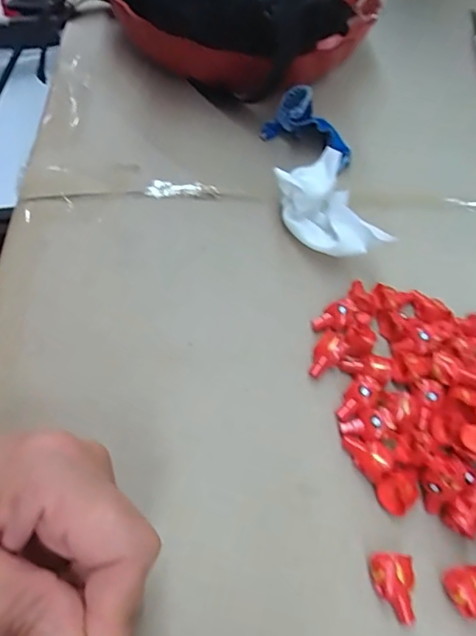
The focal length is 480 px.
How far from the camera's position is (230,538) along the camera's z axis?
0.207 metres

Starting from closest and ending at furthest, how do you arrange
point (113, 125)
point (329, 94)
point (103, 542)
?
point (103, 542), point (113, 125), point (329, 94)

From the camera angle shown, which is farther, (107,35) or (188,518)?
(107,35)

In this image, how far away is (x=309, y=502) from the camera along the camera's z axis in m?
0.221

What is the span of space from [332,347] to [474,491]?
91mm

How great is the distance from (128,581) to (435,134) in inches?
27.20

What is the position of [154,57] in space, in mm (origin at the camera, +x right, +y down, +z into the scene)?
(-68, -212, 390)

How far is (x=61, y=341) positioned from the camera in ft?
0.865

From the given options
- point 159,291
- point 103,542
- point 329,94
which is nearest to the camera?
point 103,542

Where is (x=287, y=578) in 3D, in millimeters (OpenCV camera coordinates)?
(21, 110, 203)

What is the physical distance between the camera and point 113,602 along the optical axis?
15.1 centimetres

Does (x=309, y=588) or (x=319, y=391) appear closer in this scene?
(x=309, y=588)

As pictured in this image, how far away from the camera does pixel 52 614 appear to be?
0.149 m

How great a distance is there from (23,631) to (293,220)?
0.800ft

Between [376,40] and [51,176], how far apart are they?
0.328 m

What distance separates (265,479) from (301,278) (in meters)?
0.121

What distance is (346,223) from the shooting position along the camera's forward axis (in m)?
0.281

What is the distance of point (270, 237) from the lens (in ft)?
1.004

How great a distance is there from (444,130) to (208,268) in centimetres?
52.3

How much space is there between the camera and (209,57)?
13.86 inches

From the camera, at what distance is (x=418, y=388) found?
0.242m

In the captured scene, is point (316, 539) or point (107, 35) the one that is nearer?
point (316, 539)

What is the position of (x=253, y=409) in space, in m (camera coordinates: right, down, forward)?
(0.008, 0.046, 0.245)
